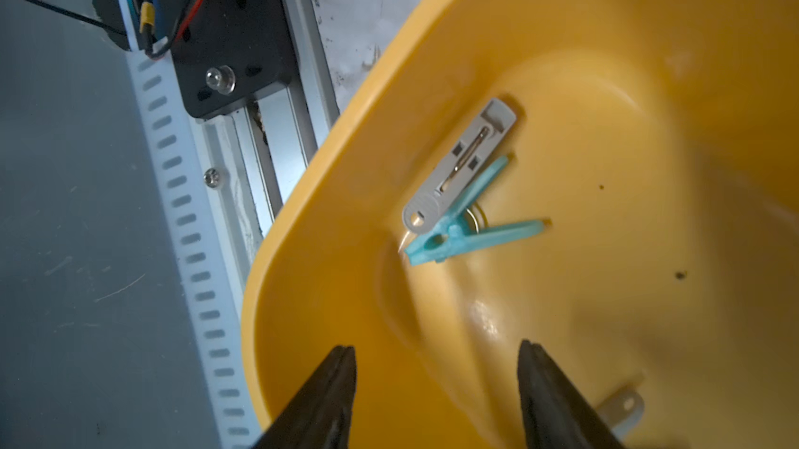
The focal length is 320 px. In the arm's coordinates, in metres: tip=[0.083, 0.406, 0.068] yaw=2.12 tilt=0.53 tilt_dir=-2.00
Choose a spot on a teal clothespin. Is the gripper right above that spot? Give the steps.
Teal clothespin: pixel (452, 239)
Spot straight below the gripper: (473, 302)
Error right in the image ≈ -0.006 m
Error up in the image ≈ 0.028 m
Image right, in the arm's axes = (cos(yaw), sin(yaw)) = (cos(2.12), sin(2.12)) = (-0.522, 0.853)
Image up, in the arm's axes = (-sin(yaw), cos(yaw)) = (-0.853, -0.522)
Move = error right · image right + error up · image up = -0.006 · (-0.522, 0.853) + 0.028 · (-0.853, -0.522) = (-0.021, -0.020) m
Goal = tip + move = (0.083, 0.406) + (-0.021, -0.020) = (0.062, 0.386) m
Distance to move = √((-0.021)² + (-0.020)²) = 0.029 m
Lined up (within 0.02 m)? 0.029 ≥ 0.02, so no
